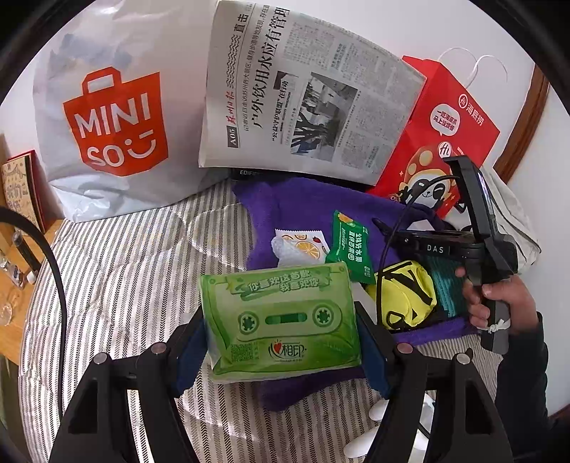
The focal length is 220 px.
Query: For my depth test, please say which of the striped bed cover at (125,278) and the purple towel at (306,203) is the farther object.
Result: In terms of distance to the camera, between the striped bed cover at (125,278) and the purple towel at (306,203) the larger belongs to the purple towel.
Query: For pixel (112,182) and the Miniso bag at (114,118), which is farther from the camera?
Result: Between pixel (112,182) and the Miniso bag at (114,118), the object deeper in the scene is pixel (112,182).
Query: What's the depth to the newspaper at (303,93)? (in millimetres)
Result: Along the camera's viewing axis, the newspaper at (303,93) is 196 millimetres out.
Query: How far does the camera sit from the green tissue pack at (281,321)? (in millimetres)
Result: Seen from the camera, the green tissue pack at (281,321) lies at a depth of 91 millimetres.
